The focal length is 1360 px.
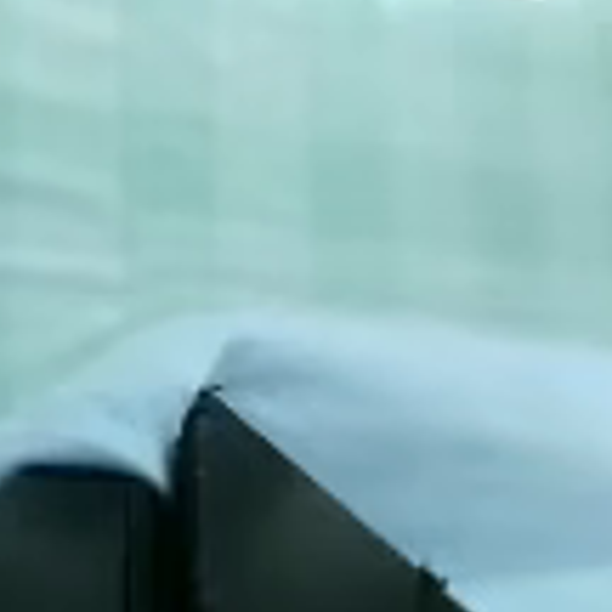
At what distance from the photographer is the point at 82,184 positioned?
45.4cm

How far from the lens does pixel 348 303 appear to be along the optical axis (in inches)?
19.90

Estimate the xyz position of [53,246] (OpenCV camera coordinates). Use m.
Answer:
(-0.083, -0.019, 0.444)

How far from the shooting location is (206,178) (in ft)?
1.58

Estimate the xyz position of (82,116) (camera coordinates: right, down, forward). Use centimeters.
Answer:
(-7.6, -6.5, 46.0)

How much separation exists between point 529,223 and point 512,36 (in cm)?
8.2

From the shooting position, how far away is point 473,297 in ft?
1.77

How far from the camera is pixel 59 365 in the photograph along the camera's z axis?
43.7cm

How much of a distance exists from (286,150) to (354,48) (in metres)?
0.06

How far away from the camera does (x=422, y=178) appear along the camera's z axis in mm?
536

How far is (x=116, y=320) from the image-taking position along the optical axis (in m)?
0.45

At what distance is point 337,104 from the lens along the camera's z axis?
20.52 inches

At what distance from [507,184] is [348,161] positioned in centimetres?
7.8

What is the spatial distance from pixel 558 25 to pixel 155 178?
0.22 m

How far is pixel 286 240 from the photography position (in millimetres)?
496

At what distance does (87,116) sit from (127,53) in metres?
0.03

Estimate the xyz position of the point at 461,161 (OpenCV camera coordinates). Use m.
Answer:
(0.062, -0.058, 0.550)

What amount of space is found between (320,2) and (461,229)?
105mm
